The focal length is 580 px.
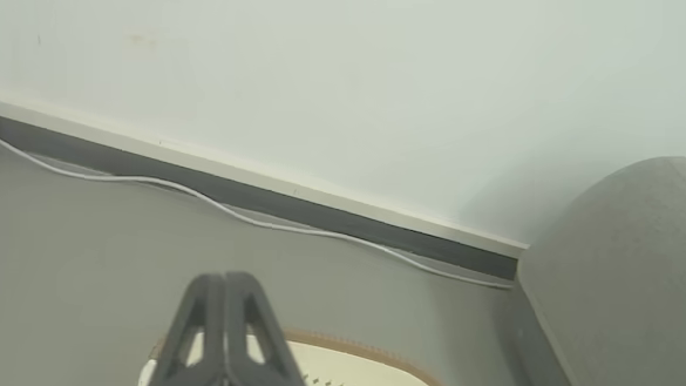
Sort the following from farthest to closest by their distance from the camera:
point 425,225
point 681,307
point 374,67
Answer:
point 425,225
point 374,67
point 681,307

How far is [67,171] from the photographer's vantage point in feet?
2.573

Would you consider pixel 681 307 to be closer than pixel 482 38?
Yes

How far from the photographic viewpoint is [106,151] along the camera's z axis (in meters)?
0.805

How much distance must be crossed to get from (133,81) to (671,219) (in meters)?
0.657

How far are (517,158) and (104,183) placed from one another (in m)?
0.606

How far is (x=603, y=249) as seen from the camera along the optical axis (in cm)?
72.1

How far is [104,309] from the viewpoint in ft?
2.069

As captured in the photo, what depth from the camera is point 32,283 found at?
0.615 metres

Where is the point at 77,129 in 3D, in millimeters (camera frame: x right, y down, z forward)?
(-372, -93, 776)

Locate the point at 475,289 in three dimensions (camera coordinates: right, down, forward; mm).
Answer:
(215, 159, 983)

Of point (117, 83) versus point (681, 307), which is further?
point (117, 83)

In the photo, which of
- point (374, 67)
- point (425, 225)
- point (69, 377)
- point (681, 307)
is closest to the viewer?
point (69, 377)

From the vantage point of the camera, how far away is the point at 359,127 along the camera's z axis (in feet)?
2.759

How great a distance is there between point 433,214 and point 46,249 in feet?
1.926

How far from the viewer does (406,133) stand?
85.8 centimetres

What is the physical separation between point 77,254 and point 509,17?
2.004ft

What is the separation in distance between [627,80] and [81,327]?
76.5cm

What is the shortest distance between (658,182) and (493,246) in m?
0.315

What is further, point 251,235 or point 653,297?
point 251,235

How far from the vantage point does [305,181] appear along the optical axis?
887 mm

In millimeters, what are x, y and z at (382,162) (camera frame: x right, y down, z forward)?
(57, -44, 885)

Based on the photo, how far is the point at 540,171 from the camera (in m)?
0.924
